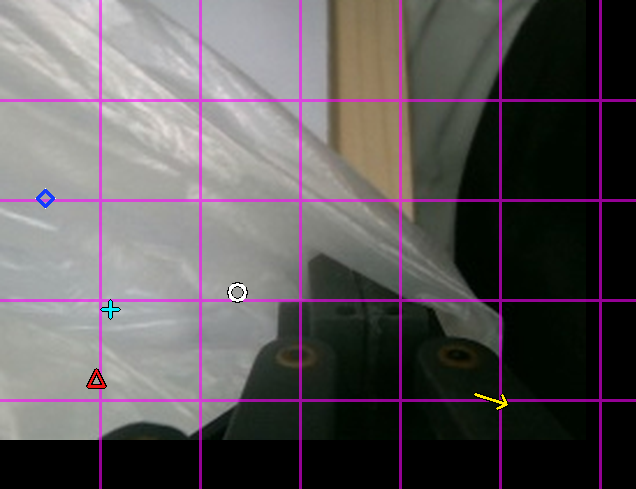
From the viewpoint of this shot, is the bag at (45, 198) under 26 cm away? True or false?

True.

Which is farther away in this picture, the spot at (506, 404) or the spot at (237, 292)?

Out of the spot at (506, 404) and the spot at (237, 292), the one further from the camera is the spot at (237, 292).

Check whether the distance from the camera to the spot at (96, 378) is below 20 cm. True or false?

True.

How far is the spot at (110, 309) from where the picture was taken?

Seen from the camera, the spot at (110, 309) lies at a depth of 12.0 cm.

